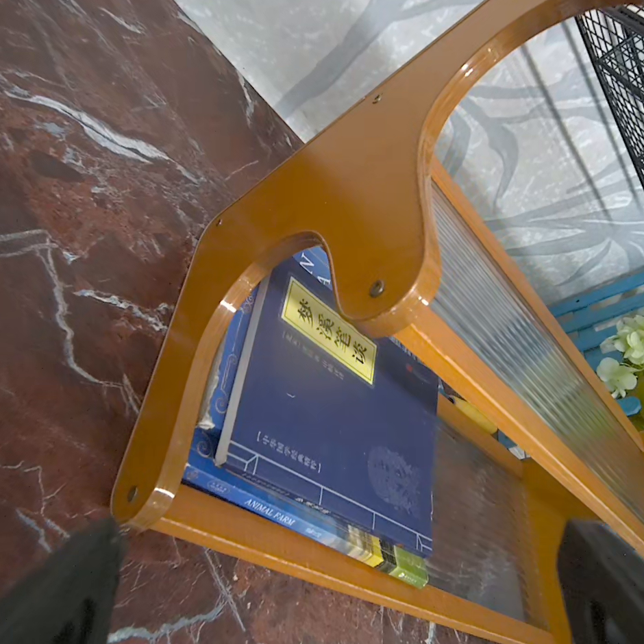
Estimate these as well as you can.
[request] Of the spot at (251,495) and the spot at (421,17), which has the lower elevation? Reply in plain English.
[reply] It's the spot at (251,495).
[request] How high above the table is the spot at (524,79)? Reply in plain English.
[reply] Its height is 0.209 m.
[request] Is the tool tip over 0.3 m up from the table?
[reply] nope
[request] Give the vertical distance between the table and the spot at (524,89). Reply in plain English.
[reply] Its height is 0.204 m.
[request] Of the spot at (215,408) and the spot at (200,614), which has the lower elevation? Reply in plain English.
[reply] It's the spot at (200,614).
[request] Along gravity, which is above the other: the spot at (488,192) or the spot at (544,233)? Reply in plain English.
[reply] It's the spot at (544,233).
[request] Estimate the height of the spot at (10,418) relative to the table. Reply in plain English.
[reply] Its height is 0.000 m.
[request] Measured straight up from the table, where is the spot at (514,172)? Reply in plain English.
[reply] Its height is 0.154 m.
